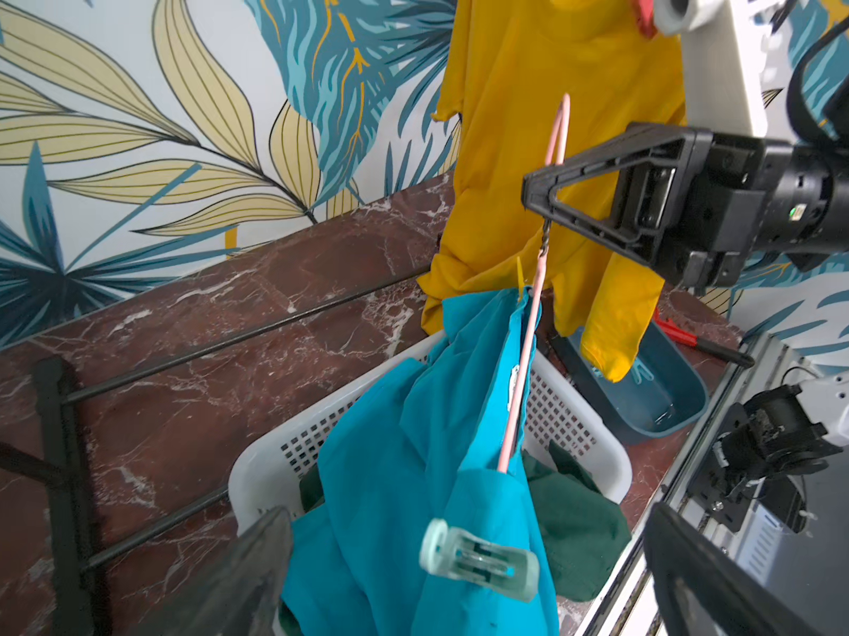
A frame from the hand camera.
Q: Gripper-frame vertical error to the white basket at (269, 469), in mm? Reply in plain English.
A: Go 200 millimetres down.
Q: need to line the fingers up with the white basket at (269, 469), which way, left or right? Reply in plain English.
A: Looks like left.
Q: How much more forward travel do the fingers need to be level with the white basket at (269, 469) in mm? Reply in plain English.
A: Approx. 191 millimetres.
